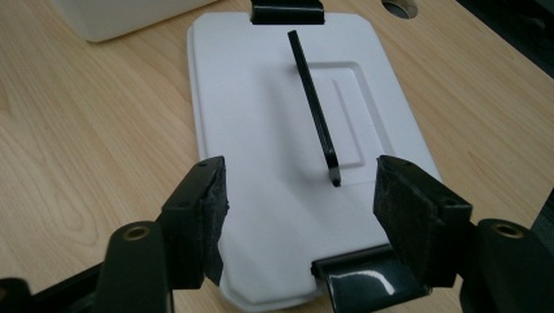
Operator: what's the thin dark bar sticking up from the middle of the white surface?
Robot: It's the carrying handle on the lid.
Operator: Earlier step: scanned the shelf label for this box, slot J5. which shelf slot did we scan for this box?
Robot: The scanned shelf slot was J5.
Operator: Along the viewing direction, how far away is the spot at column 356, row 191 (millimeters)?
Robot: 199
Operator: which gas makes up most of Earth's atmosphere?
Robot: Nitrogen
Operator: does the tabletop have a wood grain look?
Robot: Yes, it does.
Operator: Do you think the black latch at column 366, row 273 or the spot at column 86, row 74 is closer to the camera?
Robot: black latch at column 366, row 273
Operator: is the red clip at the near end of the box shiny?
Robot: The clip at the near end is shiny, but it's black, not red.
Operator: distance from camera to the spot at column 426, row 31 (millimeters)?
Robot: 334
